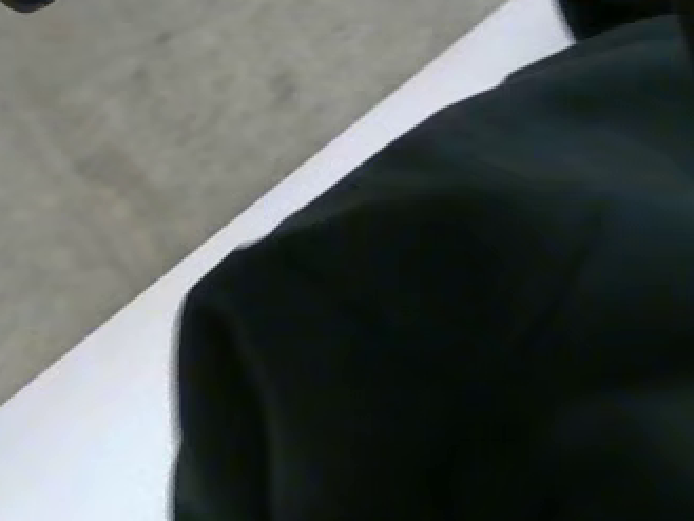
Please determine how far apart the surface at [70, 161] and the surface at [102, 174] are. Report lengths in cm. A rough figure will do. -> 3 centimeters
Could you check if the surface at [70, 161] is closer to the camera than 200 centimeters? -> yep
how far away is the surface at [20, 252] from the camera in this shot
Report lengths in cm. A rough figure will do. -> 66 centimeters
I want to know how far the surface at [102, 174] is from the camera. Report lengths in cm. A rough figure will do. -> 68 centimeters
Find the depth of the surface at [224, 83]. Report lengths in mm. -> 719 millimeters
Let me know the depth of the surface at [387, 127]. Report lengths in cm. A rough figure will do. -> 75 centimeters
